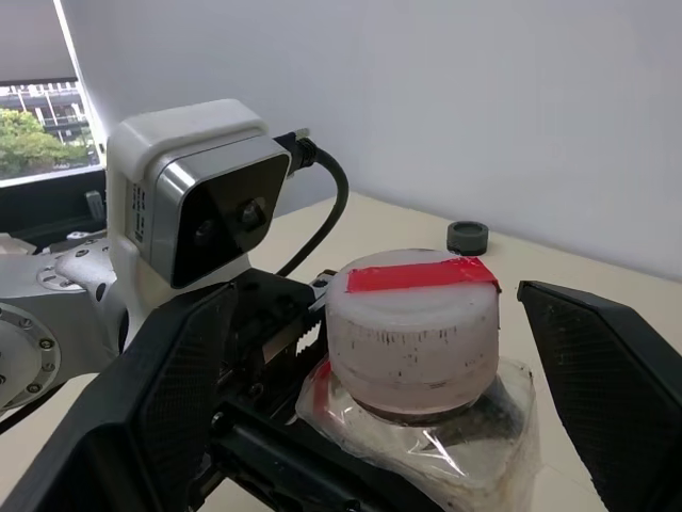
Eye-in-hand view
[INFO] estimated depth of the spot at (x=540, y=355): 8.6 centimetres
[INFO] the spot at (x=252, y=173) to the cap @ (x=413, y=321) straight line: 6.0 centimetres
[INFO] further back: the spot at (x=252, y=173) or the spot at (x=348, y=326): The spot at (x=252, y=173)
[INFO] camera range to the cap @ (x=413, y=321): 8.2 centimetres
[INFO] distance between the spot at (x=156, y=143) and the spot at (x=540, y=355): 9.8 centimetres
